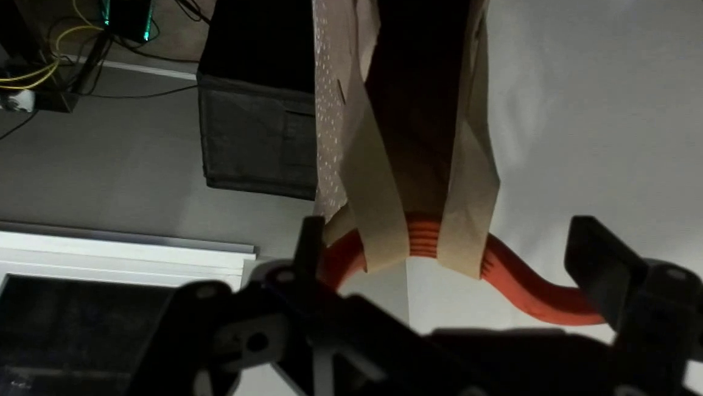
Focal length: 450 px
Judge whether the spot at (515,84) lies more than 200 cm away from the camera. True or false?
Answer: false
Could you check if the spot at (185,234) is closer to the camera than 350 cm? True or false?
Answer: true
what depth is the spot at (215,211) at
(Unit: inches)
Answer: 64.6 in
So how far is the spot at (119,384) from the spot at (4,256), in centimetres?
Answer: 56.7 cm
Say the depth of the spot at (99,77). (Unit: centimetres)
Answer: 178.2 cm
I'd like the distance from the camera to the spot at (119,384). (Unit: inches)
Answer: 58.3 in
